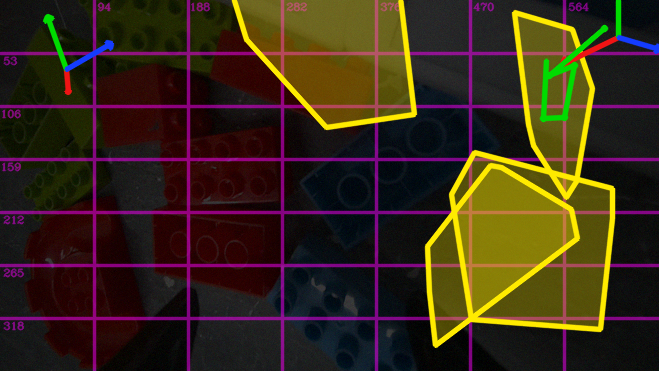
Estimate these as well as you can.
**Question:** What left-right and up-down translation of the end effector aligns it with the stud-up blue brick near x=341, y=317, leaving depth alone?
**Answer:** right 1.6cm / down 1.7cm

